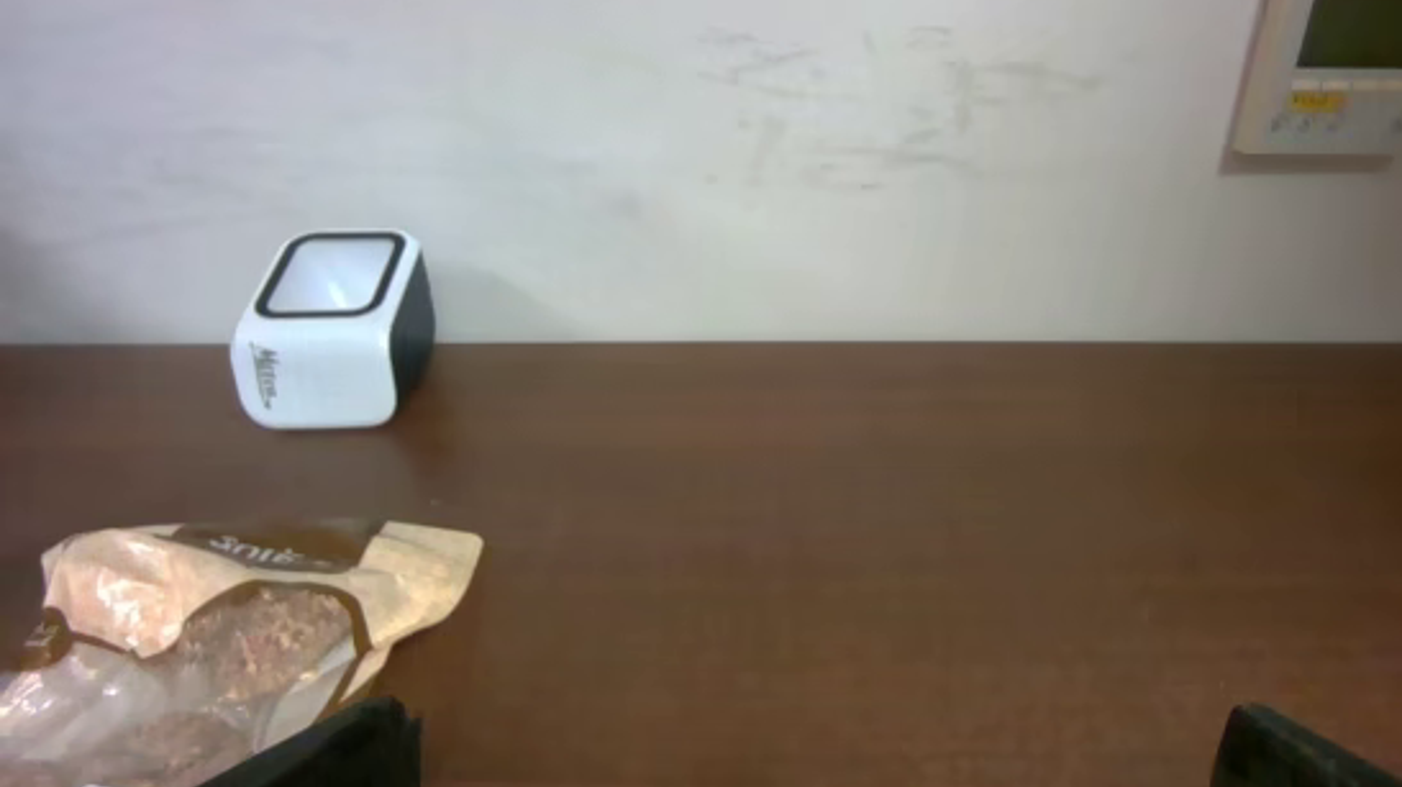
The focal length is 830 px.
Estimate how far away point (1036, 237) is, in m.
0.619
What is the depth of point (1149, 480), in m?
0.475
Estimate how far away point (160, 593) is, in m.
0.302
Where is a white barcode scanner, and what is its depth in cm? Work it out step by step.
Location: (334, 337)
Edges: (237, 329), (434, 329)
Size in the image = 434 − 237 = 197 px
Physical size ≈ 11.7 cm
Distance = focal length × physical size ÷ size in the image = 830 × 11.7 ÷ 197 = 49.3 cm
